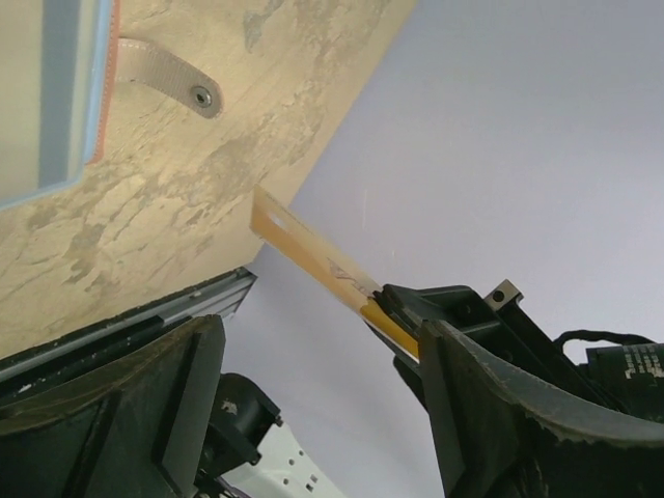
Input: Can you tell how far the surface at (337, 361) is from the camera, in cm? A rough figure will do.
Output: 72 centimeters.
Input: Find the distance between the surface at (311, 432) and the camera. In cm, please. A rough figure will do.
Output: 74 centimeters.
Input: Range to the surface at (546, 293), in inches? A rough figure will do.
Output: 26 inches.
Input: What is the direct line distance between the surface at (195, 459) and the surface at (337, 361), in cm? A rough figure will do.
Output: 62 centimeters.
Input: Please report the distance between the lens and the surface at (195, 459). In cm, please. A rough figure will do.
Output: 12 centimeters.
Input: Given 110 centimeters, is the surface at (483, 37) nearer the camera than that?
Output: Yes.
